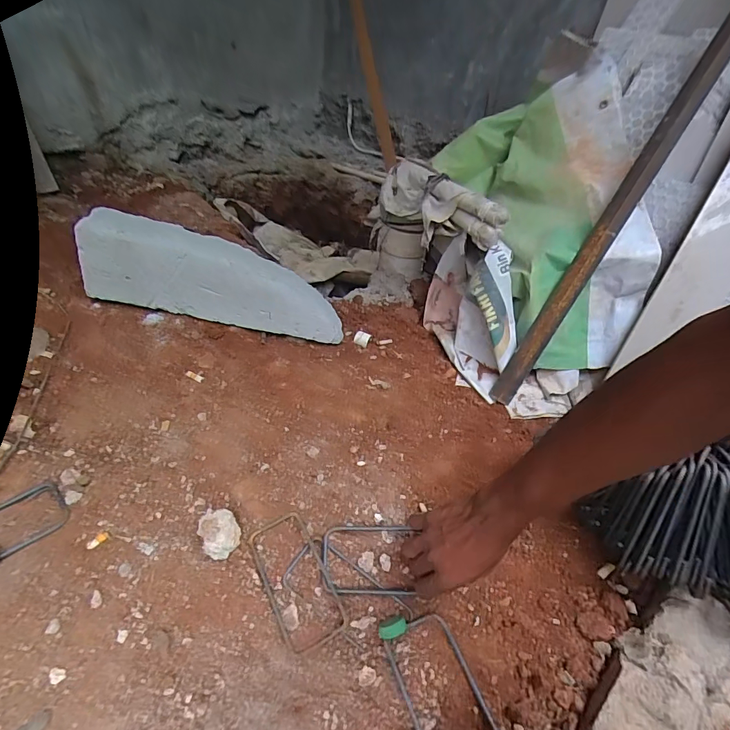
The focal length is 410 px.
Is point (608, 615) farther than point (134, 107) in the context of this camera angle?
No

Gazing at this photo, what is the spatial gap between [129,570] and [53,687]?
11.2cm

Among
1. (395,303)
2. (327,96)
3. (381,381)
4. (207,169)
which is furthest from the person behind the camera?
(327,96)

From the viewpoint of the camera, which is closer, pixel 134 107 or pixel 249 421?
pixel 249 421

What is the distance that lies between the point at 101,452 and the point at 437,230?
2.291 ft

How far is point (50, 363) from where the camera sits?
723 millimetres

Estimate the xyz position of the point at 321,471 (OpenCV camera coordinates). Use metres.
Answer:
(-0.061, 0.149, 0.577)

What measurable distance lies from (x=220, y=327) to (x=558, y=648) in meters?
0.71

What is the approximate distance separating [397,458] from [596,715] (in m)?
0.33

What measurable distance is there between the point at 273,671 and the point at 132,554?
216 millimetres

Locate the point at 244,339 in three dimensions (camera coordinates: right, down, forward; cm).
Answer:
(-22.8, -4.8, 78.3)

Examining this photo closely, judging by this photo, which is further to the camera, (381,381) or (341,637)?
(381,381)

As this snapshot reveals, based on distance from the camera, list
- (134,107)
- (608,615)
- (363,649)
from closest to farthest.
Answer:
(363,649) → (608,615) → (134,107)

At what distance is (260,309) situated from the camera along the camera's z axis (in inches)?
30.60

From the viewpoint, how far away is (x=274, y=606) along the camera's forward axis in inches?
18.27

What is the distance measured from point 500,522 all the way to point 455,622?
0.519 feet

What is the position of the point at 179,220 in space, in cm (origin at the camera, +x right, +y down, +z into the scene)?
(-56.9, -44.2, 126.4)

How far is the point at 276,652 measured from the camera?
1.432ft

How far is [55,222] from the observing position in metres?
1.11

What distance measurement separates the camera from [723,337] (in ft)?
0.83

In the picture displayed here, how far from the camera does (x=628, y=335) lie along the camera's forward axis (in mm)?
721

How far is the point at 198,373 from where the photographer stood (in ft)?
2.36

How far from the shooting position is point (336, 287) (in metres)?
1.53
